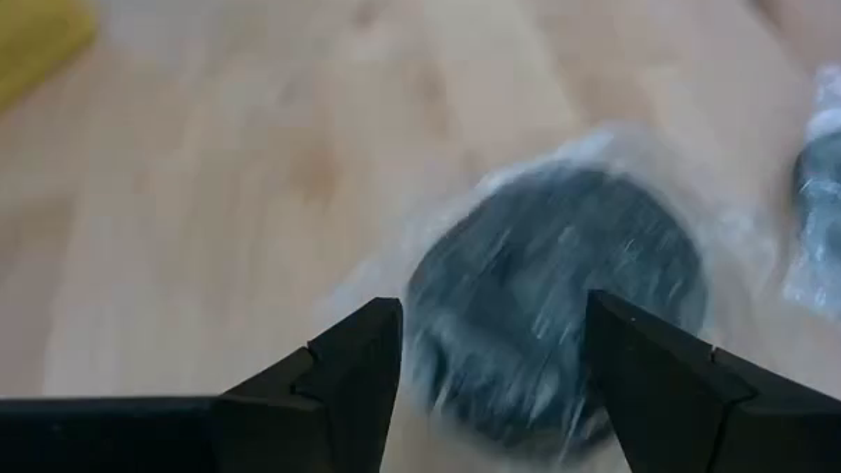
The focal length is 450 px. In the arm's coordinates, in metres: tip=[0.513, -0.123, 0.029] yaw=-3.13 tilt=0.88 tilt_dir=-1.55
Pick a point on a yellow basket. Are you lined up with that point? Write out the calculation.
Yellow basket: pixel (48, 24)
Spot straight below the gripper: (487, 328)
Gap right in the picture ≈ -0.173 m
Gap up in the picture ≈ 0.122 m
Picture right, in the arm's axes = (cos(yaw), sin(yaw)) = (cos(-3.13), sin(-3.13)) = (-1.000, -0.012)
Picture up, in the arm's axes = (-sin(yaw), cos(yaw)) = (0.012, -1.000)
Move = gap right × picture right + gap up × picture up = -0.173 × (-1.000, -0.012) + 0.122 × (0.012, -1.000) = (0.174, -0.120) m
Target = tip + move = (0.513, -0.123) + (0.174, -0.120) = (0.687, -0.243) m
Length of the move = √(0.174² + (-0.120)²) = 0.211 m
Lined up (within 0.02 m)? 0.211 ≥ 0.02, so no
